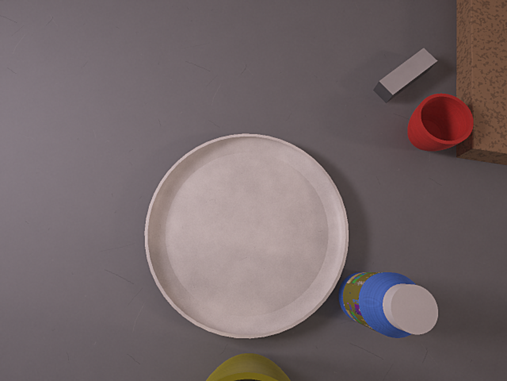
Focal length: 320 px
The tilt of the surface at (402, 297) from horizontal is 0°.
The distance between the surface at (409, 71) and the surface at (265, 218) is 0.22 metres.
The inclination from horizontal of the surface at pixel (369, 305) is 64°.
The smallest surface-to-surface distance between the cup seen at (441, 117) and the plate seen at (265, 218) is 0.09 metres.
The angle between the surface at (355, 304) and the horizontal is 90°.
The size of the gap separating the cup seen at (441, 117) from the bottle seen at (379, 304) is 0.13 metres.
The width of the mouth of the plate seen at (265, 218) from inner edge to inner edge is 0.19 metres.
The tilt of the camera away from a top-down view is 15°.
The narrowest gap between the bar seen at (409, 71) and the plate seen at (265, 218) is 0.11 metres.
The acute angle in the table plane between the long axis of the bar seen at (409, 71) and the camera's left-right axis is 38°.
